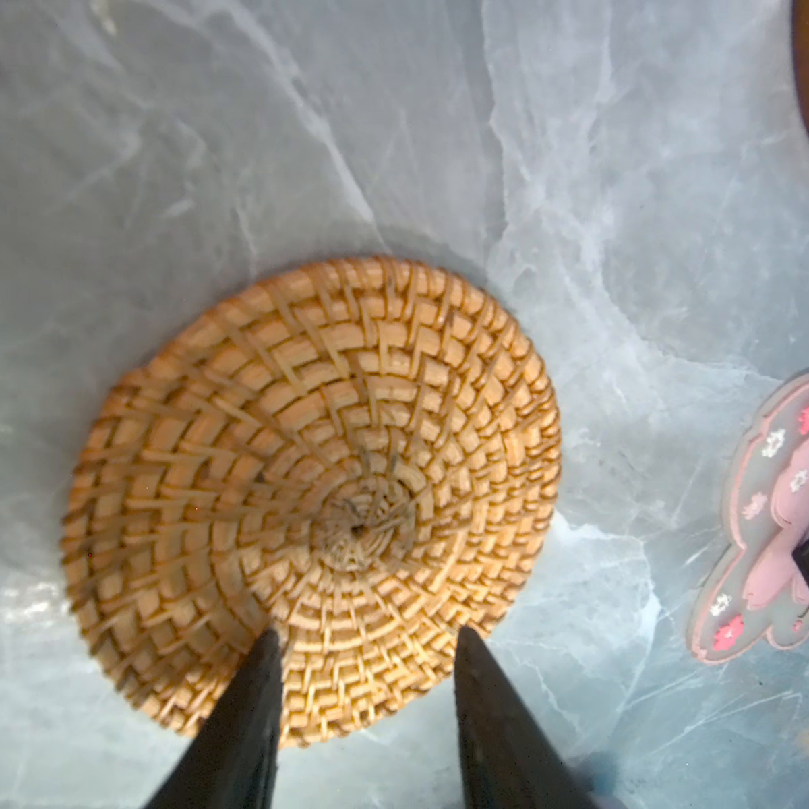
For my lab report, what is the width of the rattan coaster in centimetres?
around 10.3 centimetres
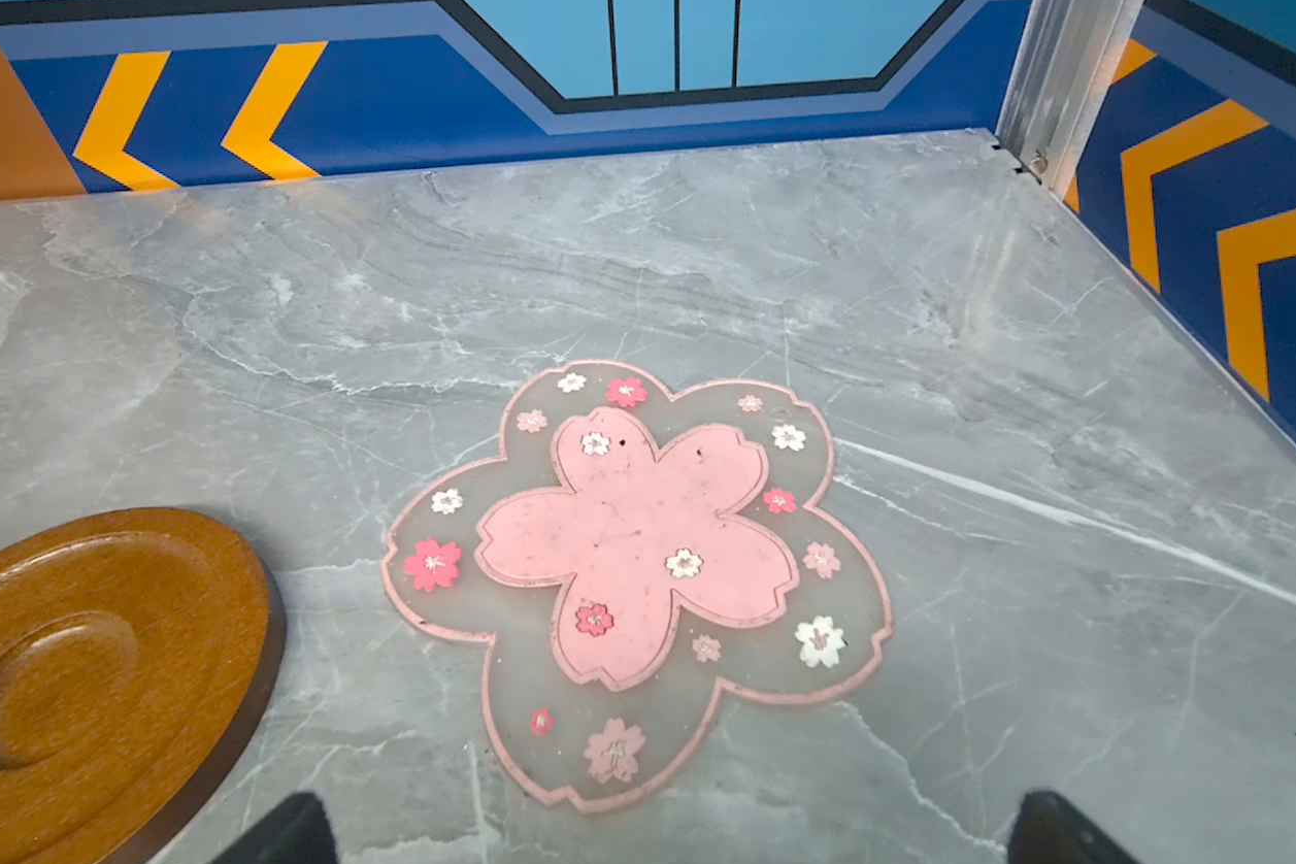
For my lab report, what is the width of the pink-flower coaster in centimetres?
around 12.8 centimetres
